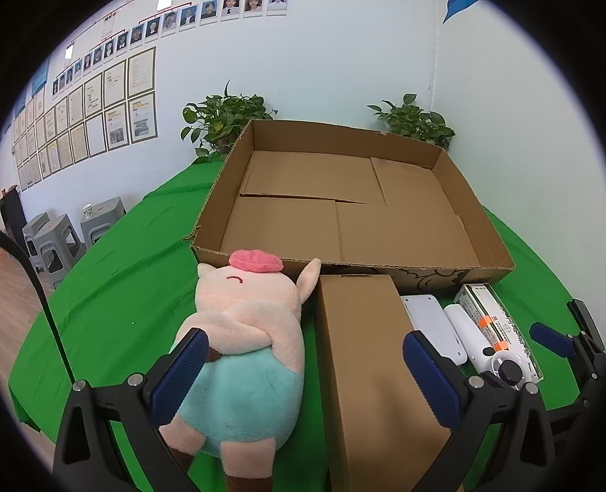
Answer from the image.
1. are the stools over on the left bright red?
no, the stools on the left are grey.
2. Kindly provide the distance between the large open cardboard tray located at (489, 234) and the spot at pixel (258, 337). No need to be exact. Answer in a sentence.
It's about 42 cm.
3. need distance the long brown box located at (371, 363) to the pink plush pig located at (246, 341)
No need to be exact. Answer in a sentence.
My estimate is 9 cm.
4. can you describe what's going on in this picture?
a table covered in green cloth holds a big open cardboard box, with a plush toy, a closed brown box and some white items lined up in front of it. leafy plants sit behind the box, and the wall on the left has framed papers and a row of portrait photos. dark gripper parts with blue pads show at the bottom.
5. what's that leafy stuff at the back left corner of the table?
it's a green potted-type plant with lots of leaves.
